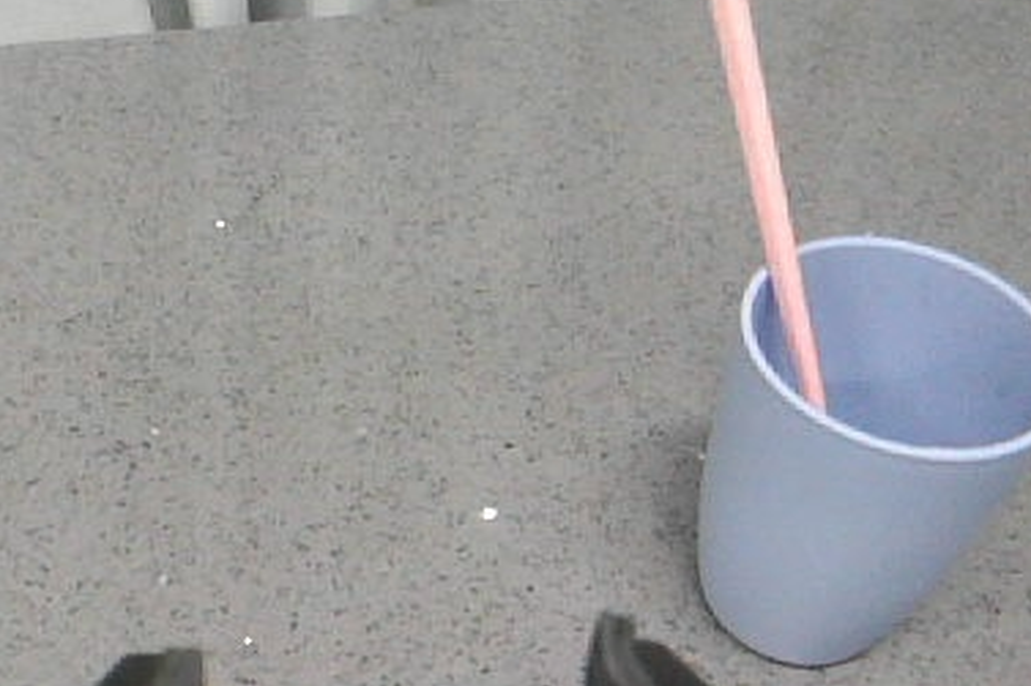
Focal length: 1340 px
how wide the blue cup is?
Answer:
It's about 7.2 centimeters across.
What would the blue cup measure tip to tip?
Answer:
11.6 centimeters, roughly.
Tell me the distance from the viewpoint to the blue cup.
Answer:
About 32.0 centimeters from the camera.
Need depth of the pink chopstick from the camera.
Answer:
About 32.6 centimeters.
